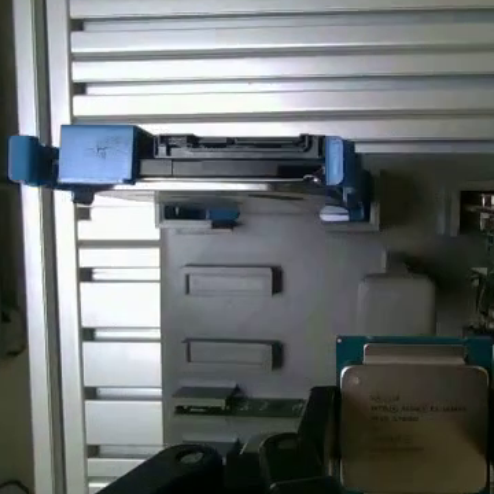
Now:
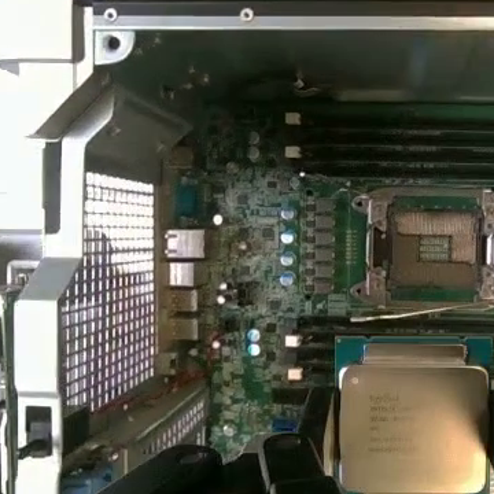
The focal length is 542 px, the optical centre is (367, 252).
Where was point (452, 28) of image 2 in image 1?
out of view
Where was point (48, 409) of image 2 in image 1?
out of view
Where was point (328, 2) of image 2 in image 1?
out of view
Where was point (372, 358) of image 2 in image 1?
moved
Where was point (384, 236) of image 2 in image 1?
out of view
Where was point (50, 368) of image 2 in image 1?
out of view
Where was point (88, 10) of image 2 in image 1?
out of view
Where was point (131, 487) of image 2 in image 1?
on the gripper
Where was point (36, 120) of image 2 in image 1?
out of view
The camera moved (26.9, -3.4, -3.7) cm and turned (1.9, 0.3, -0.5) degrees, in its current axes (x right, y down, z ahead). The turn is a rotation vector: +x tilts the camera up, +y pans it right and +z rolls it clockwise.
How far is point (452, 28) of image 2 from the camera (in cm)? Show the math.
In image 1: out of view, so can't triangulate
Estimated depth ~ 19.1 cm
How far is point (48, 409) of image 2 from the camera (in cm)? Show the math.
In image 1: out of view, so can't triangulate
Estimated depth ~ 20.2 cm
